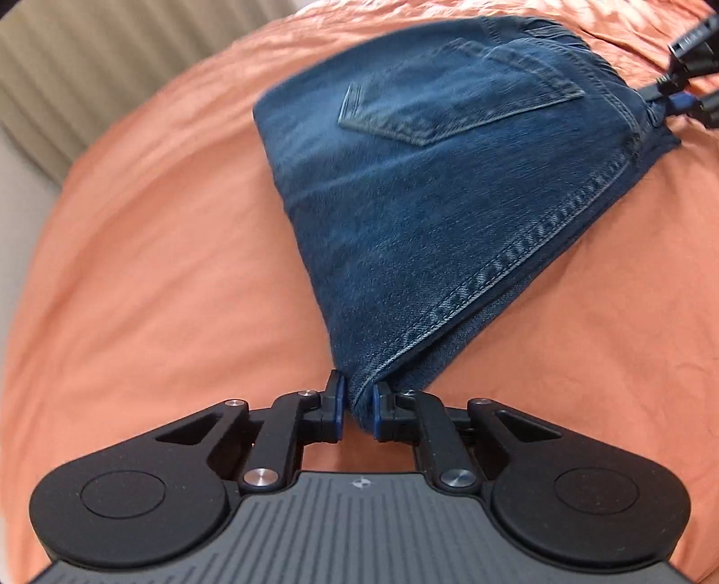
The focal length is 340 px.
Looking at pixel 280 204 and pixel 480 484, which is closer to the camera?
pixel 480 484

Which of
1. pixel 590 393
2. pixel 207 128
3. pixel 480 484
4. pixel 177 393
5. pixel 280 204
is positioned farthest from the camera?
pixel 207 128

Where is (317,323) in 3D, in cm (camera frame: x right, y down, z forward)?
(-2.2, 1.2, 17.5)

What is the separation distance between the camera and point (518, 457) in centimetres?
6.4

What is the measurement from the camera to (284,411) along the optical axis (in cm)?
9.1

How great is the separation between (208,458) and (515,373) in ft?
0.406

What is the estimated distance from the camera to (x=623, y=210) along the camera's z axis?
0.495 ft

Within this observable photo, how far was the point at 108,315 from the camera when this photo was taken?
0.769 ft

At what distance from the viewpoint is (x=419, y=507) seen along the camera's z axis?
0.054 metres

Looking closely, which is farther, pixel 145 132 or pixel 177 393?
pixel 145 132

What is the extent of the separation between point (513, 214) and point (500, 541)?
14.5 centimetres

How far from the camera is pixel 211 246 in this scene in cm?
23.4

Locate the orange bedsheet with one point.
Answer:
[148, 270]

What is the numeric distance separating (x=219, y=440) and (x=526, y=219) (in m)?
0.157

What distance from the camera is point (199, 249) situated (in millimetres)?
237

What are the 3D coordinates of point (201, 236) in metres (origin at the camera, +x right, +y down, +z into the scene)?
(-0.128, -0.052, 0.246)

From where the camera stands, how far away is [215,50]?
1.113 meters

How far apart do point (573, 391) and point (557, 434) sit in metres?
0.063

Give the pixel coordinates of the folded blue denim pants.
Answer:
(441, 189)
